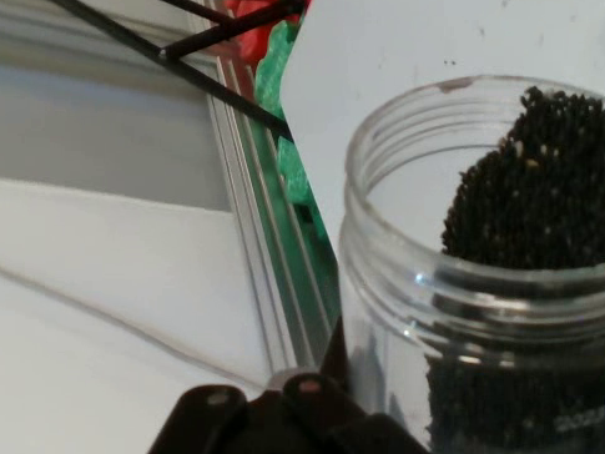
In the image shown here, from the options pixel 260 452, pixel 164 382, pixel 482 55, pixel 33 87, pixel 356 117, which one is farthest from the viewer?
pixel 33 87

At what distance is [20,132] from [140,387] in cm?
37.6

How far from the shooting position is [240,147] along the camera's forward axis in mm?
966

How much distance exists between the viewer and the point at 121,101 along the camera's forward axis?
3.467 feet

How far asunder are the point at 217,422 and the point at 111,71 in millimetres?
1014

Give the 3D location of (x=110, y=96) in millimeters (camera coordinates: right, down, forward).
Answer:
(-265, -181, 1053)

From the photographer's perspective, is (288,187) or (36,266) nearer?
(36,266)

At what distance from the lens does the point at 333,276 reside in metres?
0.842

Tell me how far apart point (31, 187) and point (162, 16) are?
1.286ft

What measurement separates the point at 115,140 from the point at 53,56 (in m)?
0.163

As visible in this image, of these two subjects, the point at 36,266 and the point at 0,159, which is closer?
the point at 36,266

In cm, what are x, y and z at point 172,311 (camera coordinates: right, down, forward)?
(-13.8, 9.0, 81.3)

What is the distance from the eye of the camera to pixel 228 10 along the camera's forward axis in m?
1.191

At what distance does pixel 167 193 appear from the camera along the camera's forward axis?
95.1 cm

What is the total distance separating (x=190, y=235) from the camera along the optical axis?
911 mm

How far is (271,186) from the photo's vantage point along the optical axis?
3.011ft

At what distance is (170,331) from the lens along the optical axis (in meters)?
0.792

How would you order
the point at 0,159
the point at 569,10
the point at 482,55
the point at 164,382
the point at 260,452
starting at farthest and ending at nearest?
the point at 0,159, the point at 164,382, the point at 482,55, the point at 569,10, the point at 260,452

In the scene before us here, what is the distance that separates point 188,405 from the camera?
0.440 feet

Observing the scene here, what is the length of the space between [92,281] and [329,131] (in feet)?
1.005

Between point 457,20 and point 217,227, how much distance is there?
1.607 ft

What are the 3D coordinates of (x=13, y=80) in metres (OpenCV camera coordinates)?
(-0.372, -0.189, 0.987)

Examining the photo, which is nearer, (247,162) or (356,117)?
(356,117)
